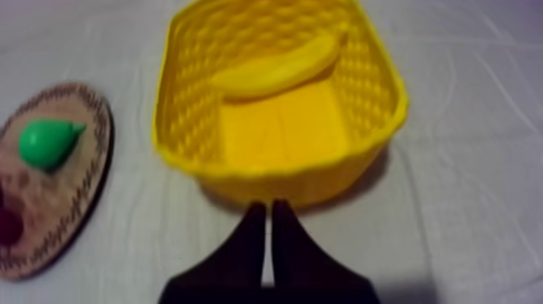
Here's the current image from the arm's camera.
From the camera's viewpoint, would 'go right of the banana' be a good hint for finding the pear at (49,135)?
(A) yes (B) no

B

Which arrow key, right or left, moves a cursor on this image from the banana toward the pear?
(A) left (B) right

A

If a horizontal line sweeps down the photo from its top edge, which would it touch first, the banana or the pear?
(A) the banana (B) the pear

A

